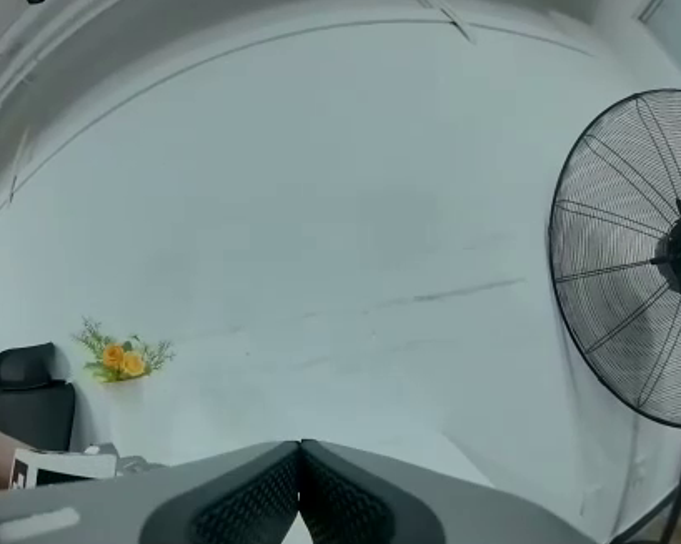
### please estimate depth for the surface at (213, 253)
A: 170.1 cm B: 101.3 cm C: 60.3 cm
C

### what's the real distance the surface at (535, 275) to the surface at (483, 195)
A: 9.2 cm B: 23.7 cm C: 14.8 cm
B

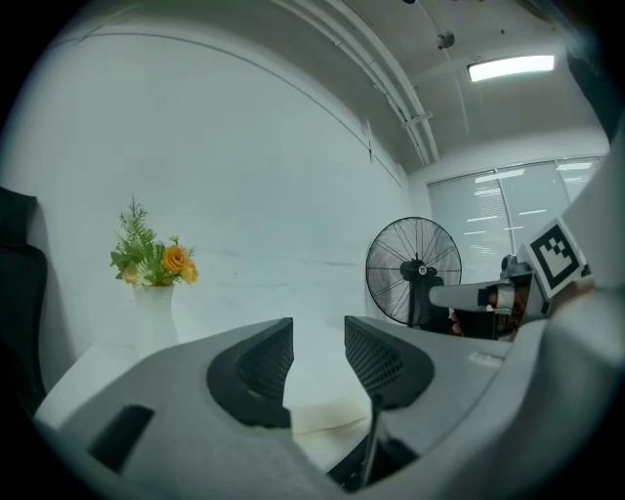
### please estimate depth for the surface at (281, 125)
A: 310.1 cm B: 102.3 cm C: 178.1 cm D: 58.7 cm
D

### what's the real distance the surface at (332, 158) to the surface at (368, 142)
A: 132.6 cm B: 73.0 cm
B

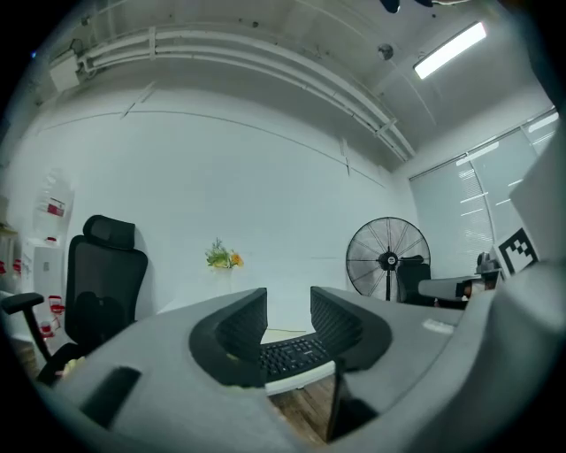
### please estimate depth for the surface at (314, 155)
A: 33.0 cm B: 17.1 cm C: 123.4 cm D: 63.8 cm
C

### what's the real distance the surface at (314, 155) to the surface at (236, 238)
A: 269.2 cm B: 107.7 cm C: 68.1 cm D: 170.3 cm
B

